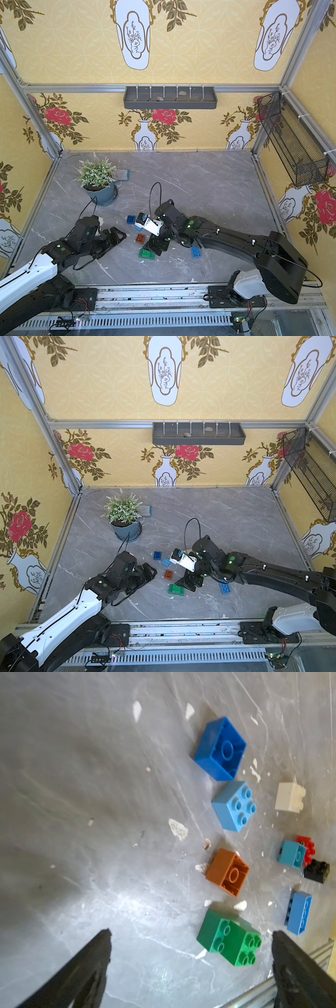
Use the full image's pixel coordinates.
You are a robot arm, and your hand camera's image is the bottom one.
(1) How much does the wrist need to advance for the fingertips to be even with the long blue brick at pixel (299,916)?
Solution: It's 0.159 meters.
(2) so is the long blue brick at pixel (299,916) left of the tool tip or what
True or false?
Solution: false
